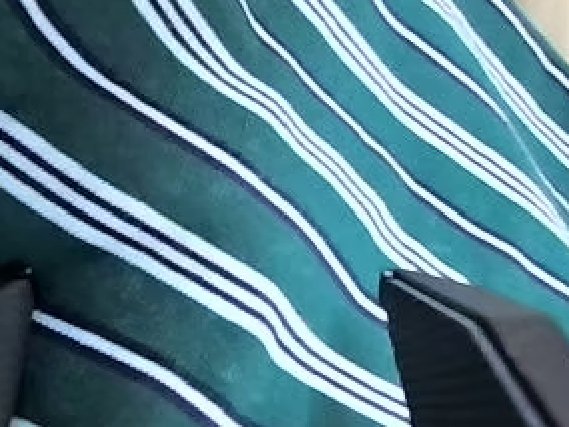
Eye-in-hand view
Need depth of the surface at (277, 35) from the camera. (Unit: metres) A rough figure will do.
0.14 metres
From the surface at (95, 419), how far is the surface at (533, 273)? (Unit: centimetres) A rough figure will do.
13 centimetres
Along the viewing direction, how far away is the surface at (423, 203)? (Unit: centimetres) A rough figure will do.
16 centimetres
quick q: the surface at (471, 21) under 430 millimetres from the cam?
yes
